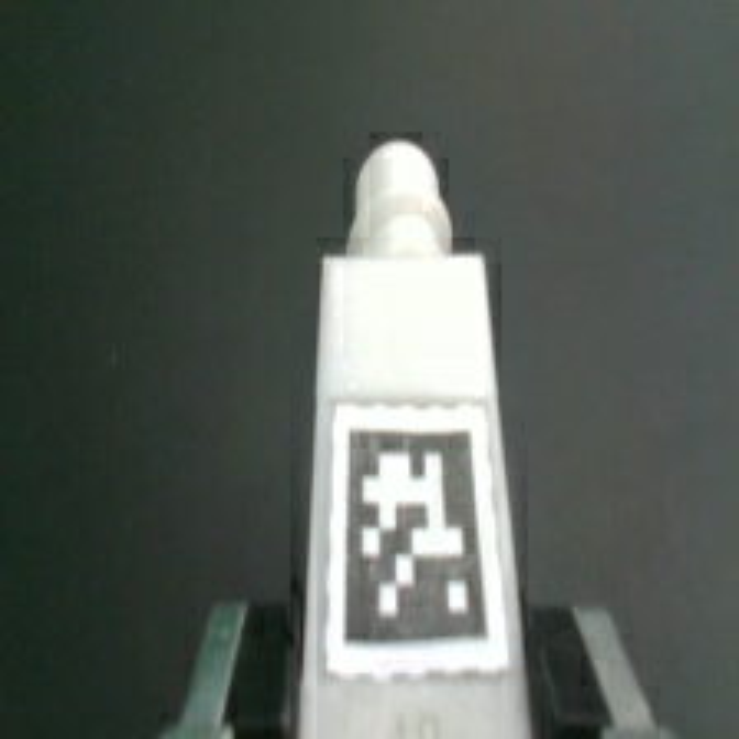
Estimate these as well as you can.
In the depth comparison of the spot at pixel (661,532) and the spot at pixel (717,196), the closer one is the spot at pixel (661,532).
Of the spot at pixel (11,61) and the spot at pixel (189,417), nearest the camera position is the spot at pixel (189,417).
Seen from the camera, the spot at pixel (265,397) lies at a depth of 124 mm.
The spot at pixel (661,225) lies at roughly 141 mm from the camera.
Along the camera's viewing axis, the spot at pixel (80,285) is 138 mm out.
